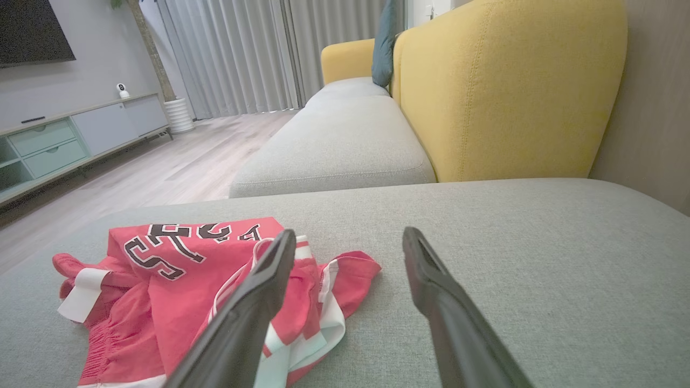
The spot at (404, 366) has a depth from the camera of 21 centimeters.
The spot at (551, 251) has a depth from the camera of 29 centimeters.
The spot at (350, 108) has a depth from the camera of 122 centimeters.
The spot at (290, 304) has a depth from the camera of 18 centimeters.
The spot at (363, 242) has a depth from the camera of 34 centimeters.
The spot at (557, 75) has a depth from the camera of 46 centimeters.
